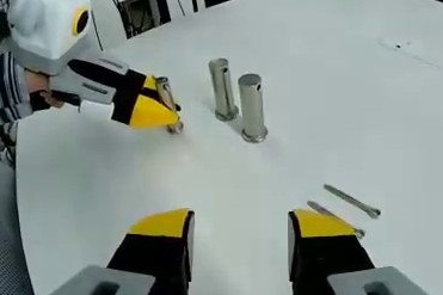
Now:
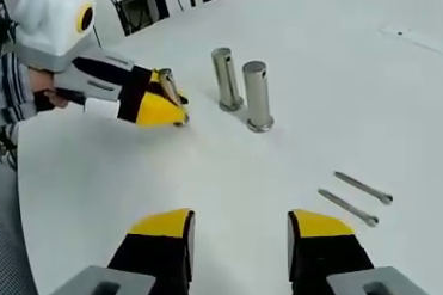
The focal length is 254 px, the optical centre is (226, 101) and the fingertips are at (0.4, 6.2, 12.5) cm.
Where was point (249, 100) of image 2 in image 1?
[244, 111]
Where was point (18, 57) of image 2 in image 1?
[14, 58]
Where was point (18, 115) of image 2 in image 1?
[14, 114]
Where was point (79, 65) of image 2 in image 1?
[74, 66]
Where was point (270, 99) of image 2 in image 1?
[264, 111]
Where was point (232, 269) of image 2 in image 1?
[226, 272]
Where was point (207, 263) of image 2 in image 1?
[205, 265]
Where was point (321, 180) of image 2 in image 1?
[311, 193]
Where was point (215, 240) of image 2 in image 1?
[213, 245]
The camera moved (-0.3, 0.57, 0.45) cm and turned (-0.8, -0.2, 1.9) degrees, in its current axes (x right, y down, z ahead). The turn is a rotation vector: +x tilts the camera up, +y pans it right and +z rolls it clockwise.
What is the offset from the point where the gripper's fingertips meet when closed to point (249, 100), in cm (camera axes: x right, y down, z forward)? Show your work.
In image 1: (244, 111)
Lens distortion: small
Without the rotation = (244, 111) rotated by (0.8, 0.2, -1.9) degrees = (245, 107)
Disparity in y = 107 − 100 = 7 px, too small to triangulate
Estimated depth ≈ 22.3 cm
Right of the camera = (x − centre x) × depth ÷ focal length = (249 − 226) × 22.3 ÷ 254 = 2.0 cm
Down from the camera = (y − centre y) × depth ÷ focal length = (100 − 101) × 22.3 ÷ 254 = -0.1 cm
From the fingertips = (right, down, depth) − fingertips = (2.0, -0.1, 22.3) − (0.4, 6.2, 12.5) = (1.6, -6.3, 9.8) cm
Between the fingers? no
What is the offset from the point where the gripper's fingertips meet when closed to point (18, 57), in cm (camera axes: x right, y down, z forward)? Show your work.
In image 1: (14, 58)
Lens distortion: too large to triangulate
Estimated depth ≈ 16.9 cm
Right of the camera ≈ -18.7 cm
Down from the camera ≈ -3.9 cm
From the fingertips = (right, down, depth) − fingertips = (-18.7, -3.9, 16.9) − (0.4, 6.2, 12.5) = (-19.1, -10.1, 4.4) cm
Between the fingers? no
